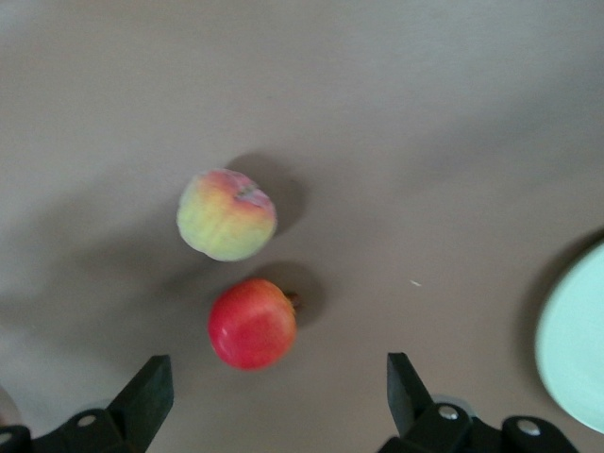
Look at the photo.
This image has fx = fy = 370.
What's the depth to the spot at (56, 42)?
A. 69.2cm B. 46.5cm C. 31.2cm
C

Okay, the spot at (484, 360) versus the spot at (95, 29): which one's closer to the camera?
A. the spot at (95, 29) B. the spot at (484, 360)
A

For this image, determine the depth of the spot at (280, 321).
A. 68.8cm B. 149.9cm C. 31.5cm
C

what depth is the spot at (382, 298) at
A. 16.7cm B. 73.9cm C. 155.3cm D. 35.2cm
D

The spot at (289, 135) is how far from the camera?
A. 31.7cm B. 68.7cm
A

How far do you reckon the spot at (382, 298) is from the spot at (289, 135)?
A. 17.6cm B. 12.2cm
A

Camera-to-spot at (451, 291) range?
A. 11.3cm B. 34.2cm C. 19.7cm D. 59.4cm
B

